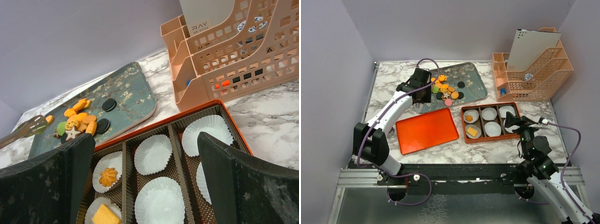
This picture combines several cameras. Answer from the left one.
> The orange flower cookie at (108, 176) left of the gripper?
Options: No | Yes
Yes
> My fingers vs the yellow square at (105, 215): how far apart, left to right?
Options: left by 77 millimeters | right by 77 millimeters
left by 77 millimeters
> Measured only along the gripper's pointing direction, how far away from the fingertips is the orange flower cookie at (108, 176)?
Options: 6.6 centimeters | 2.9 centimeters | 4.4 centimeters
6.6 centimeters
